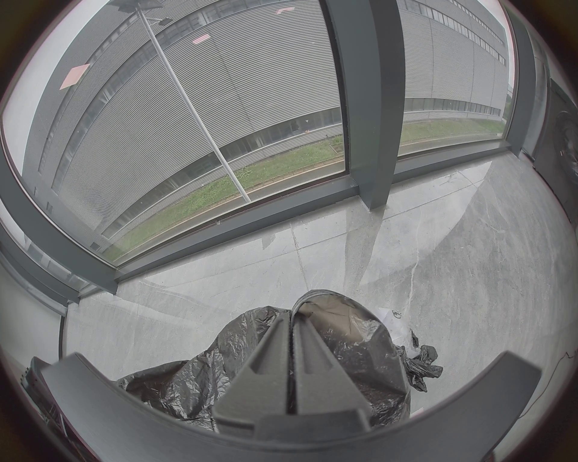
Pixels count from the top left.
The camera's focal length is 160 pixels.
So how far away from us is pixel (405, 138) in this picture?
Approximately 44cm.

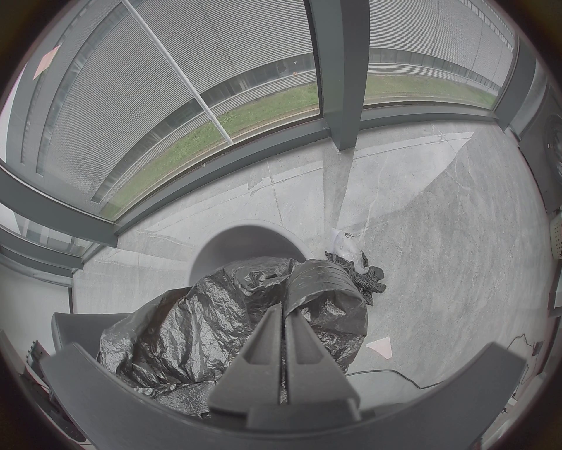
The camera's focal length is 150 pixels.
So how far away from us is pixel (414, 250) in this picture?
Approximately 35cm.

